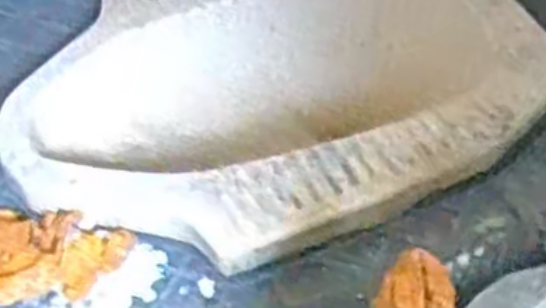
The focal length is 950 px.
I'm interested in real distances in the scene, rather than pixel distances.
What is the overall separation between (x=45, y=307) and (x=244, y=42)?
33.8 centimetres

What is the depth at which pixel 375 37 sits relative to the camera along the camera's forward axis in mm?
988

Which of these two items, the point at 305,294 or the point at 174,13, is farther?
the point at 174,13

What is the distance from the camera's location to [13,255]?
0.754 m

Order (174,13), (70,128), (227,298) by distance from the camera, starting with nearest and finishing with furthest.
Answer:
1. (227,298)
2. (70,128)
3. (174,13)

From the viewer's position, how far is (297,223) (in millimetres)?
718

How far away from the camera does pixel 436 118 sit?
0.779 metres

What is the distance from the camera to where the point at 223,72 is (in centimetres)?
92.4

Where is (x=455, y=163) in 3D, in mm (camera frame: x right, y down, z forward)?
(145, 7, 752)

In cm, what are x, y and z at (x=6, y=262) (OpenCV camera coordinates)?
(-21.2, 8.6, 75.2)

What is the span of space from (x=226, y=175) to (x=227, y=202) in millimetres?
34

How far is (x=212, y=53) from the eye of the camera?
922mm

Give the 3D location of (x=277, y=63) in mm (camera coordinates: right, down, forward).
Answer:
(5, -90, 951)

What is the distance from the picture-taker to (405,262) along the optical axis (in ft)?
1.591

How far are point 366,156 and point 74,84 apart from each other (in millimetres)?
288

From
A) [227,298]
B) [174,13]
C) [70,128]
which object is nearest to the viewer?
[227,298]

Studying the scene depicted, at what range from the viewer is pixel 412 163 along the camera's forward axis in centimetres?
75.3

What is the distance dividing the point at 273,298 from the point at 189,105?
262mm

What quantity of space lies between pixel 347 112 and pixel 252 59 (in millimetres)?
122

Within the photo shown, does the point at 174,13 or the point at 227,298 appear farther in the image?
the point at 174,13

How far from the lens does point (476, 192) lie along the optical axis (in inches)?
30.18

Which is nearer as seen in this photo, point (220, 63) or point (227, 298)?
point (227, 298)

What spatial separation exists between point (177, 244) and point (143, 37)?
0.839 ft
